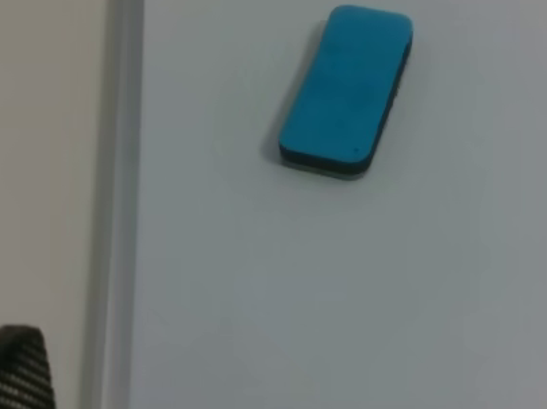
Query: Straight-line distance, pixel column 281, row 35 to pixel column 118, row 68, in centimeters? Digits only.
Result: 9.7
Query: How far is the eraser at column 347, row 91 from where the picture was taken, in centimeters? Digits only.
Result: 40.5
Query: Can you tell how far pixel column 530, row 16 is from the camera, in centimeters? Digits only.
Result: 45.3
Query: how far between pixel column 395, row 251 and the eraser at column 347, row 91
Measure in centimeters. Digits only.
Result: 8.4
